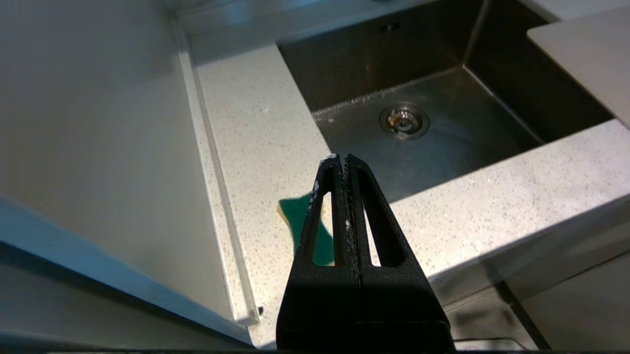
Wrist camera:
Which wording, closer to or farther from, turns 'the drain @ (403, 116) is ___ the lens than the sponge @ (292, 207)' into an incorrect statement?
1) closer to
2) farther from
1) closer to
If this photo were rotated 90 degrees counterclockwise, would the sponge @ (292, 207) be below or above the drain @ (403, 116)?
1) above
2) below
2) below
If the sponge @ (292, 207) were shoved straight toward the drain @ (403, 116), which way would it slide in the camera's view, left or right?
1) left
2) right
2) right
